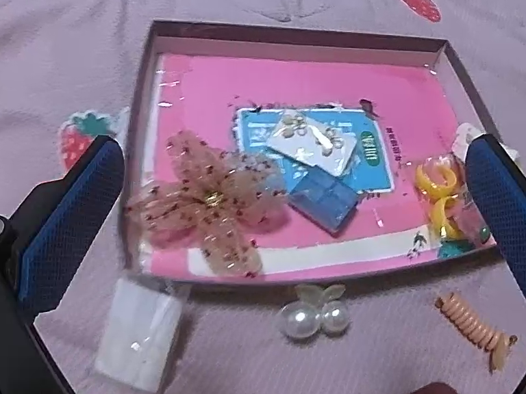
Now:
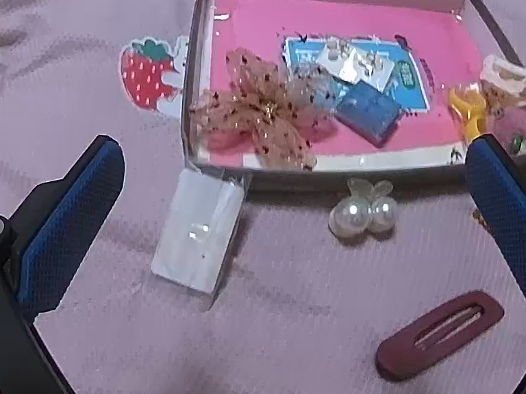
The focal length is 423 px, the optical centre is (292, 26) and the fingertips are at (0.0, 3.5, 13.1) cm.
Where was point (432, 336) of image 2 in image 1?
out of view
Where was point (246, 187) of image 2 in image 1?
[186, 295]
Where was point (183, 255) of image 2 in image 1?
[124, 360]
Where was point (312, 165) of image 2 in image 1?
[256, 270]
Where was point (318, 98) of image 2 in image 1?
[265, 195]
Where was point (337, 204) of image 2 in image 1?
[285, 306]
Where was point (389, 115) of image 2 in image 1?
[345, 206]
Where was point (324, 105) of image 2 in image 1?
[272, 200]
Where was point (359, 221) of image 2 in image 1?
[307, 327]
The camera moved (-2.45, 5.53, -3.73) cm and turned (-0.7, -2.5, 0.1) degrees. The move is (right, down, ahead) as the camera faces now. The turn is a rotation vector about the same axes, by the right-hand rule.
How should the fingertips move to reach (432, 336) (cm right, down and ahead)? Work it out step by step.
In image 1: out of view, so can't triangulate
Depth: about 19.7 cm
Right of the camera: about 8.7 cm
Down from the camera: about 19.1 cm
Offset = (right, down, depth) - fingertips = (8.7, 19.1, 19.7) - (0.0, 3.5, 13.1) = (8.7, 15.6, 6.6) cm
Would closing now pinch that exact spot? no
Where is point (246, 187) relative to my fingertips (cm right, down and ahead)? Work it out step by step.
In image 1: (186, 295)
Lens distortion: too large to triangulate
Depth: about 24.2 cm
Right of the camera: about -2.7 cm
Down from the camera: about 9.7 cm
Offset = (right, down, depth) - fingertips = (-2.7, 9.7, 24.2) - (0.0, 3.5, 13.1) = (-2.7, 6.2, 11.1) cm
Would closing now pinch that exact spot? no
